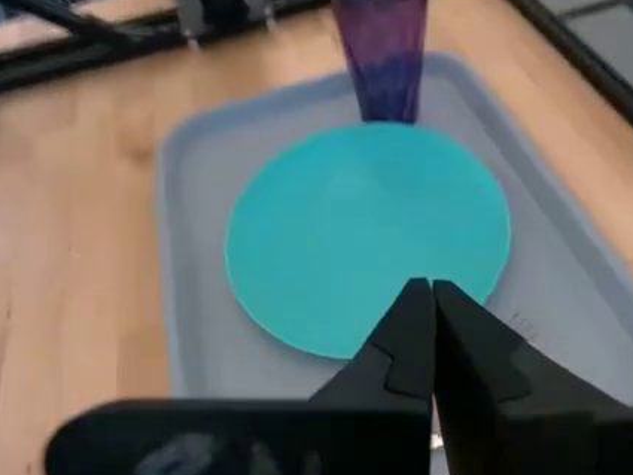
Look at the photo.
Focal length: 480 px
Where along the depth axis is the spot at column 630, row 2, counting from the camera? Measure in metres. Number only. 1.988
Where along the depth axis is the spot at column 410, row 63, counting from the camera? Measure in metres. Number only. 0.454
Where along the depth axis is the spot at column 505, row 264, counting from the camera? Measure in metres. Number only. 0.388
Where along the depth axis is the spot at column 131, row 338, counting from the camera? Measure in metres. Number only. 0.419
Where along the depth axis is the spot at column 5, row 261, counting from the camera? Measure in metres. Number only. 0.493
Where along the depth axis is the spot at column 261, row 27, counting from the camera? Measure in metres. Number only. 0.655
